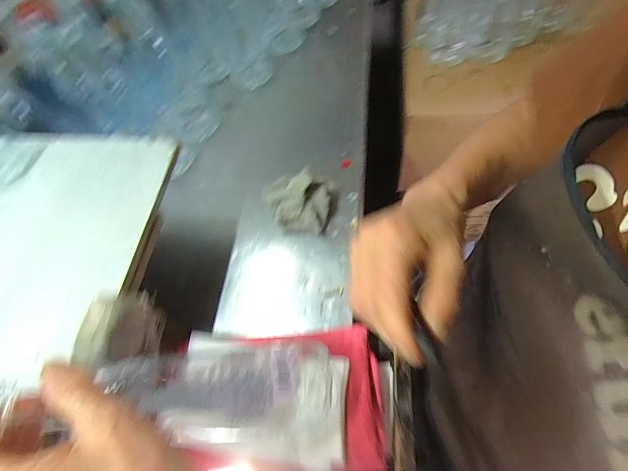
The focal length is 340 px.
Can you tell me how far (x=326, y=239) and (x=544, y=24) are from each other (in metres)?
0.659

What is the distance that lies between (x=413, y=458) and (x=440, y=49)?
0.702 m

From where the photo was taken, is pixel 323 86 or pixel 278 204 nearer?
pixel 278 204

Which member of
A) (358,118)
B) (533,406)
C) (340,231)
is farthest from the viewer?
(358,118)

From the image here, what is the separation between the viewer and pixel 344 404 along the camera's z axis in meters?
0.282

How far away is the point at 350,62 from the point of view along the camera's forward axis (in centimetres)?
66.5

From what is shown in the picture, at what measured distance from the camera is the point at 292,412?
27.9cm

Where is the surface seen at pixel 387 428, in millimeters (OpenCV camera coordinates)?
(61, 161, 281)

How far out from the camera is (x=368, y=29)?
0.787 metres

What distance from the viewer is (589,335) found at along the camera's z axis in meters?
0.176

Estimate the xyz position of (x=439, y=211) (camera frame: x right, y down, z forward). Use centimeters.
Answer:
(8.8, -1.7, 23.7)

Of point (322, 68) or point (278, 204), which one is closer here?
point (278, 204)

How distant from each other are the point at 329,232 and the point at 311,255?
41 millimetres

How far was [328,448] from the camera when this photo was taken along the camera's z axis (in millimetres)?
265

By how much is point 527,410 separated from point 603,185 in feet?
0.451

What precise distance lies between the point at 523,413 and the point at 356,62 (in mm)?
657

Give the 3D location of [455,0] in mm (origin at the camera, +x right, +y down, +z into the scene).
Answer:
(256, -425, 609)

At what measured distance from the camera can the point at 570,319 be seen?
0.187m

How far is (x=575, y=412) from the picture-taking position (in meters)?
0.169

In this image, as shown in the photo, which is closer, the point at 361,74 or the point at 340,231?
the point at 340,231

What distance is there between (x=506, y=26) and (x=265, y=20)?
459 millimetres

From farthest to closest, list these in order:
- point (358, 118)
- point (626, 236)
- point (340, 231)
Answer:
point (358, 118)
point (340, 231)
point (626, 236)

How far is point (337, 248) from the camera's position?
414 millimetres
